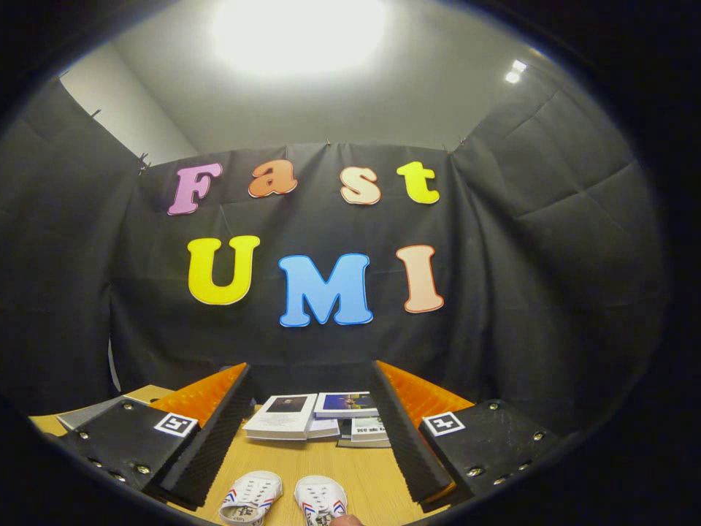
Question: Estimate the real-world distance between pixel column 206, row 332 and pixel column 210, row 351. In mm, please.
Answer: 91 millimeters

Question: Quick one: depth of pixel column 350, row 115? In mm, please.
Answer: 2018 millimeters

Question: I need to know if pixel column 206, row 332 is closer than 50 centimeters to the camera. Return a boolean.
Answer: false

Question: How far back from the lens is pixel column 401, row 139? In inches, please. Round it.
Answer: 91 inches

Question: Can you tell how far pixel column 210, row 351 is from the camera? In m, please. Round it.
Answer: 0.77 meters

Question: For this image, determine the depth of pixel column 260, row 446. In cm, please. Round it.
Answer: 40 centimeters

